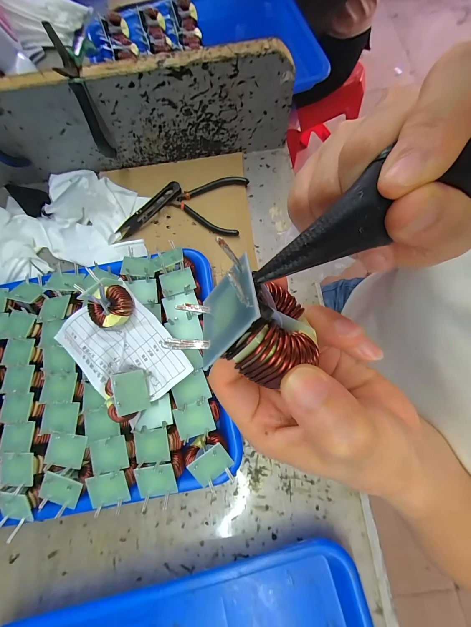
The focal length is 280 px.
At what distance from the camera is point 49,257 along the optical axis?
37.1 centimetres

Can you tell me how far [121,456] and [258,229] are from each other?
0.987 feet

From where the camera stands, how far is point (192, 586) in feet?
0.779

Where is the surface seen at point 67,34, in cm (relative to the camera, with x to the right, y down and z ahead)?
(-28.0, -46.7, 46.3)

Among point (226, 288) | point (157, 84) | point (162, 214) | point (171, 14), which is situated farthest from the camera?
point (171, 14)

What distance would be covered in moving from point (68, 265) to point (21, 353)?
0.129m

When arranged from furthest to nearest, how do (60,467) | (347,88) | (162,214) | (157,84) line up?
1. (347,88)
2. (162,214)
3. (157,84)
4. (60,467)

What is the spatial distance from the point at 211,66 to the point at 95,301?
0.268m

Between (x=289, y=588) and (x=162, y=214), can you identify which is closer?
(x=289, y=588)

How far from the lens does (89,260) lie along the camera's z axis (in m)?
0.358

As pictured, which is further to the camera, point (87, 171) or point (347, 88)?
point (347, 88)

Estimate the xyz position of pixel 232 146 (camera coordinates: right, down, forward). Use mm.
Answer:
(-4, -233, 385)

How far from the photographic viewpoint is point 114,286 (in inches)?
10.51

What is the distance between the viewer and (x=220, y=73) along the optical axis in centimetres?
29.3

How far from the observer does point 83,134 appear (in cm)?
33.8

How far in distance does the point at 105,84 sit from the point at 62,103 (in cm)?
5.3

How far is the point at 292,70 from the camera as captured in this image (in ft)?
0.981

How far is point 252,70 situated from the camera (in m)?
0.294

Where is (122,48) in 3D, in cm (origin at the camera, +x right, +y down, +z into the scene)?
(-17.3, -40.7, 42.4)

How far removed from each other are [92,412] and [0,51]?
486 millimetres

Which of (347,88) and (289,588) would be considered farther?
(347,88)

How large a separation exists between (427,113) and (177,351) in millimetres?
235

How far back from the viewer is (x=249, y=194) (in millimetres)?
379
